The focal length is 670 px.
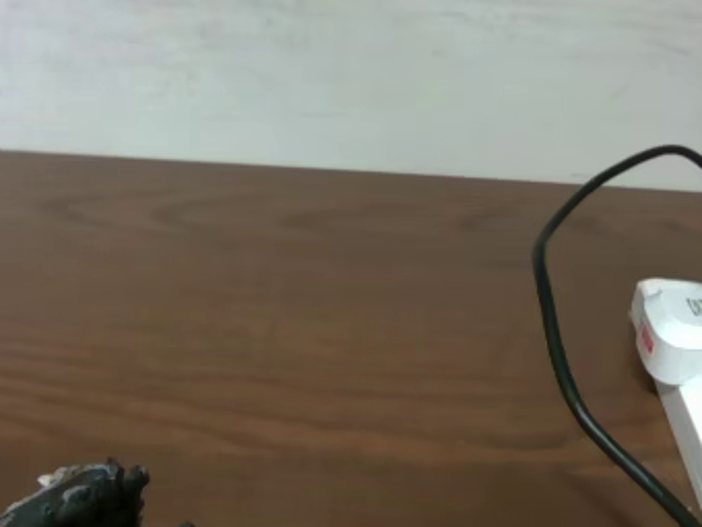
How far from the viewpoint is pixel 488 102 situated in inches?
22.87

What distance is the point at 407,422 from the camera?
0.341m

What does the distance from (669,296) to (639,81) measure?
0.291 meters

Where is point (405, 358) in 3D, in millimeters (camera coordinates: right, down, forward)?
(33, 55, 387)

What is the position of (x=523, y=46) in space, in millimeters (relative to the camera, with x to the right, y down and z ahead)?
(146, -183, 552)

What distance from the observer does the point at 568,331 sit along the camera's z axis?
0.400 metres

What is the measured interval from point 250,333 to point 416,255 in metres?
0.139

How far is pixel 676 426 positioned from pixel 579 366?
67 millimetres

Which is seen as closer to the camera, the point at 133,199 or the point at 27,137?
the point at 133,199

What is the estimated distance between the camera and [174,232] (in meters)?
0.531

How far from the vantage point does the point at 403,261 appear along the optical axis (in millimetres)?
482

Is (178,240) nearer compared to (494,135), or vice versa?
(178,240)

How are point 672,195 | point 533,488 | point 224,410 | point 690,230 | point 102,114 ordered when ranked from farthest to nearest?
point 102,114 → point 672,195 → point 690,230 → point 224,410 → point 533,488

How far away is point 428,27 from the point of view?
560mm

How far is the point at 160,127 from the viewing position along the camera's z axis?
0.644 metres

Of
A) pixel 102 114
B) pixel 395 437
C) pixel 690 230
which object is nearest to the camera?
pixel 395 437

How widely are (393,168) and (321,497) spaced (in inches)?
15.00

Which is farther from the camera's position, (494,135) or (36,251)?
(494,135)

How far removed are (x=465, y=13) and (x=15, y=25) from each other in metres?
0.378

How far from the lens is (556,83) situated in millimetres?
563

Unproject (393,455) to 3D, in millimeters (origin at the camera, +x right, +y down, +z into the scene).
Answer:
(21, 93, 322)

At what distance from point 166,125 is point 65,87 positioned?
8.9cm

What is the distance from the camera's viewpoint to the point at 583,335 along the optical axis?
394 millimetres
